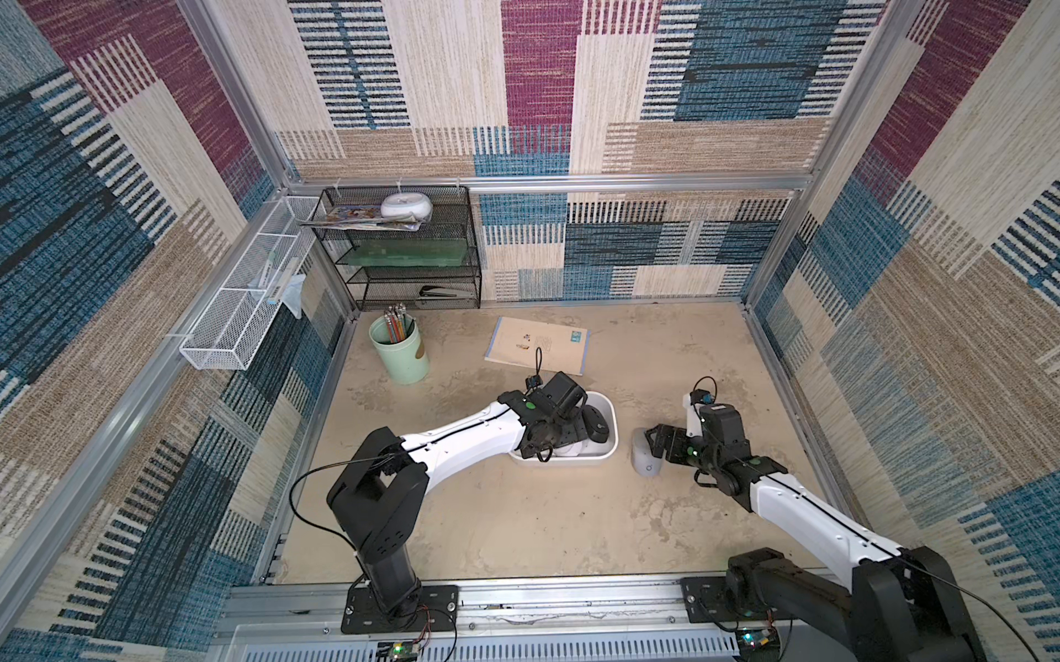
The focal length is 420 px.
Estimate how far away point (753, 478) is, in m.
0.61
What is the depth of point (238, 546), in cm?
79.5
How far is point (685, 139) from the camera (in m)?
0.90
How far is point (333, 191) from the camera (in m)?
0.93
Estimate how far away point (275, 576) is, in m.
0.80
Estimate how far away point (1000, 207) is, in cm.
58.9
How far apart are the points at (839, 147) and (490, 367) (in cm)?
91.8
